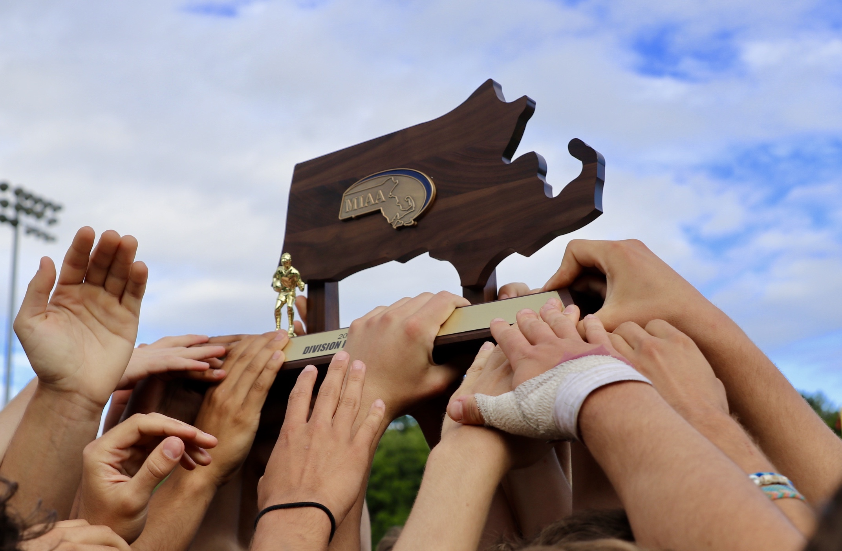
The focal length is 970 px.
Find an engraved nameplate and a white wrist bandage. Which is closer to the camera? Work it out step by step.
Engraved nameplate: at (448, 329), depth ≈ 99.7 cm
White wrist bandage: at (554, 397), depth ≈ 80.1 cm
Comparison: 80.1 < 99.7
Answer: white wrist bandage
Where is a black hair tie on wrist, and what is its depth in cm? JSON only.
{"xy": [301, 506], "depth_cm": 92.2}
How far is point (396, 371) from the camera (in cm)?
101.1
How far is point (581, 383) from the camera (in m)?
0.786
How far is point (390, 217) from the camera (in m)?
1.134
